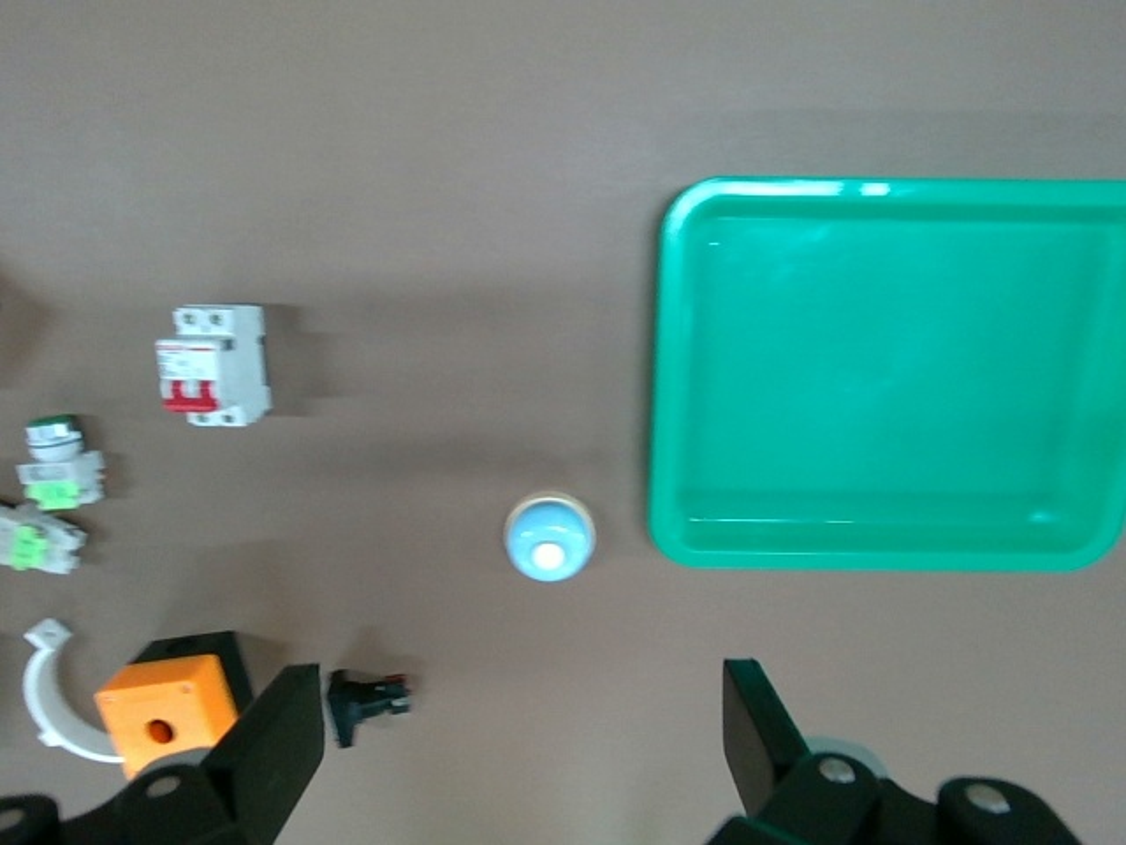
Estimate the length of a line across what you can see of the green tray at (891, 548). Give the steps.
Actual size ≈ 26.7 cm
Edge pixels: (886, 568), (889, 179)
Size in the image = sqrt((889 - 886)^2 + (568 - 179)^2) = 389 px
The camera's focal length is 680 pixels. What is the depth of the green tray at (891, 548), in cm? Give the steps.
Depth = focal length * actual size / size in the image = 680 * 26.7 / 389 = 46.7 cm
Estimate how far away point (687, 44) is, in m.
0.42
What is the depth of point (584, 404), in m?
0.49
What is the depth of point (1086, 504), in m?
0.49
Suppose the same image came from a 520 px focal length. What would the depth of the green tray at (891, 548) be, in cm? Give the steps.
Depth = focal length * actual size / size in the image = 520 * 26.7 / 389 = 35.7 cm
